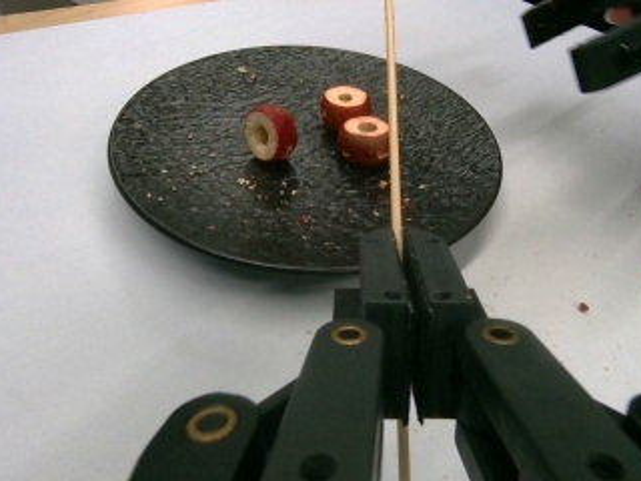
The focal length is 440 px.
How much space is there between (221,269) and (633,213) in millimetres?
235

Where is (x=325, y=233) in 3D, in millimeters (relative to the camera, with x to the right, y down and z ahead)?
(3, -3, 199)

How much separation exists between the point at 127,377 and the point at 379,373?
0.434 feet

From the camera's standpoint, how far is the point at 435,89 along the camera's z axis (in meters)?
0.28

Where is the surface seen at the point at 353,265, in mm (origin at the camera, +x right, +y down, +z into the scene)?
(14, 10, 176)

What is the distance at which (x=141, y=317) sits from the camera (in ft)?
0.59

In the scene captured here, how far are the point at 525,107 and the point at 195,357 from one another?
0.29 m

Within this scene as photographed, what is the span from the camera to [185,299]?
18.8cm

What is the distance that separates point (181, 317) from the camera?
0.18 metres

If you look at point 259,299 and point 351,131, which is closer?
point 259,299

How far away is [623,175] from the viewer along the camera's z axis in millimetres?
267

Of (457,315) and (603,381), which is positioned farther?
(603,381)

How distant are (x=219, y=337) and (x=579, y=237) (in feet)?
0.63

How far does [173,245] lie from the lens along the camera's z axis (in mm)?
209

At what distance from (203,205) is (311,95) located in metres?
0.12

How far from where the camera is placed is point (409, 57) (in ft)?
1.21

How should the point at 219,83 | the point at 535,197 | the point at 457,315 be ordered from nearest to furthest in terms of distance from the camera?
the point at 457,315, the point at 535,197, the point at 219,83

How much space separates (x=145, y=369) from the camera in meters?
0.17

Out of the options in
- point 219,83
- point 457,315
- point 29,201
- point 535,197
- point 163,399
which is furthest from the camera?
point 219,83

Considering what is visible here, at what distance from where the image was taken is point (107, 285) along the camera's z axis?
0.19 metres

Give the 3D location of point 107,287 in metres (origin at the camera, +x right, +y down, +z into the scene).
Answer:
(-0.090, 0.020, 0.191)

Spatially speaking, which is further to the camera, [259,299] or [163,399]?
[259,299]

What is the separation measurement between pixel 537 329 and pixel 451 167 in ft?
0.32
